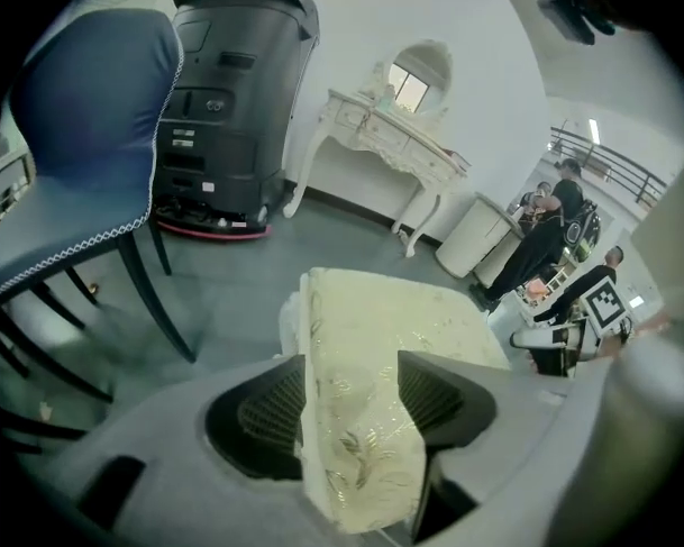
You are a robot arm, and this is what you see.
Which has the larger distance to the camera, the dressing table located at (393, 129) or the spot at (273, 328)? Reply in plain English. -> Of the dressing table located at (393, 129) and the spot at (273, 328), the one sitting further away is the dressing table located at (393, 129).
Tell me how far into the scene the spot at (326, 178) sits, measured from the camera. Use metres. No need to be exact. Reply in plain English. -> The camera is separated from the spot at (326, 178) by 1.28 m.
Report the depth difference of the spot at (493, 276) with respect to the spot at (271, 340). Use metres. No need to be exact. Reply in plain English. -> The depth gap between the spot at (271, 340) and the farther spot at (493, 276) is 1.17 m.
